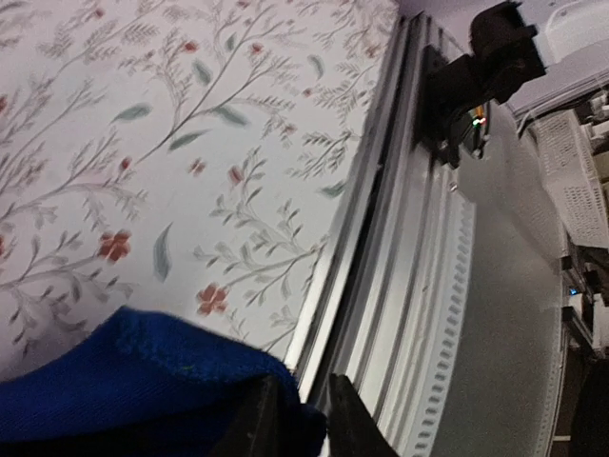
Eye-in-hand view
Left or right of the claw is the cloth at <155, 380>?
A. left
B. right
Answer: A. left
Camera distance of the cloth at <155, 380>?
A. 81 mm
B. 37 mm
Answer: A. 81 mm
